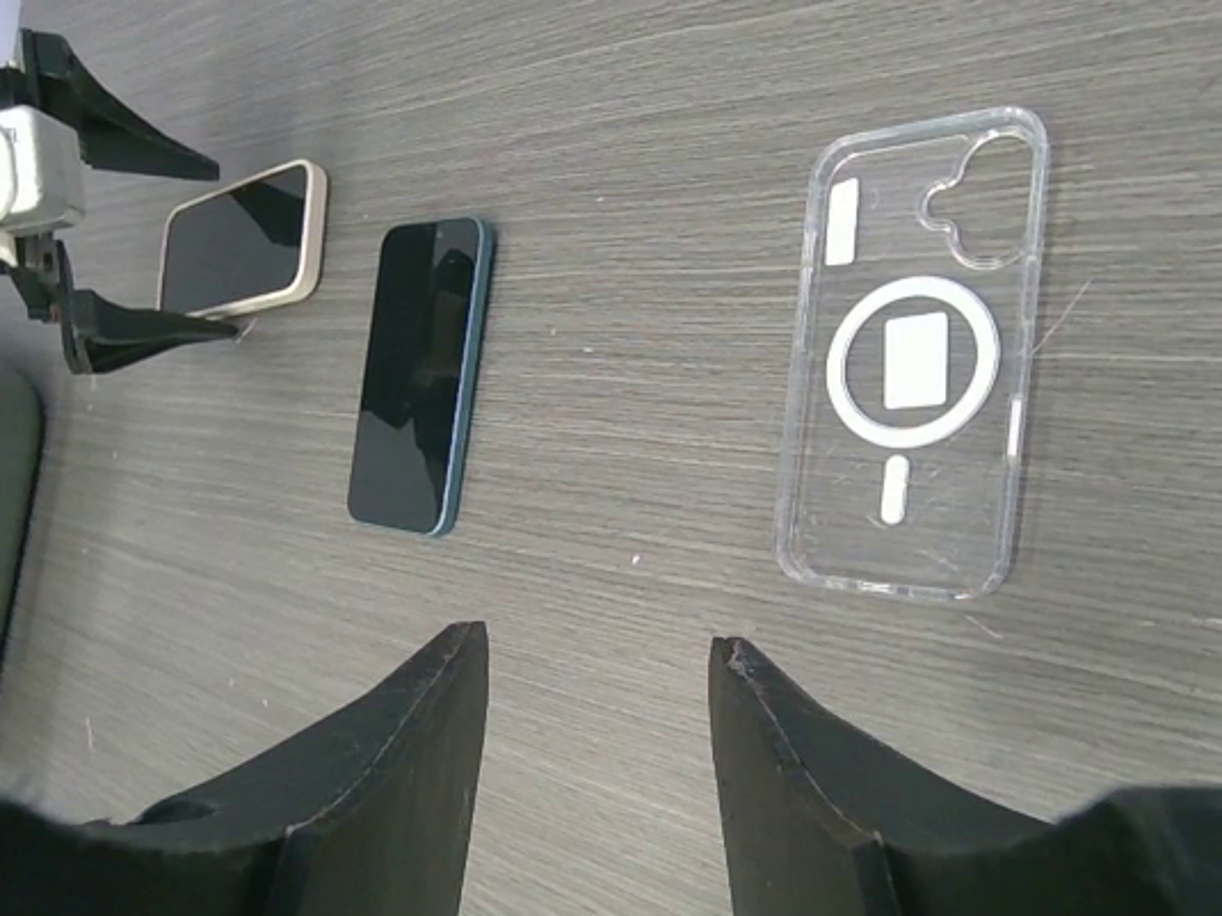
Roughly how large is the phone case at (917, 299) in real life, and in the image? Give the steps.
Real size ≈ 15.5 cm
Edge pixels: (888, 592), (936, 122)
Size in pixels = √((936 - 888)² + (592 - 122)²) = 472 px
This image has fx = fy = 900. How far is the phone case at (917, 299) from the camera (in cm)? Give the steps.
Depth = focal length × real size / size in pixels = 900 × 15.5 / 472 = 29.6 cm
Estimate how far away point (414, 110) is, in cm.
44.5
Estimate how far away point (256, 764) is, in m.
0.09
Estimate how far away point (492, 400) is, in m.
0.40
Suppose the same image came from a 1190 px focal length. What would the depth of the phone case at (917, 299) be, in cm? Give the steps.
Depth = focal length × real size / size in pixels = 1190 × 15.5 / 472 = 39.1 cm
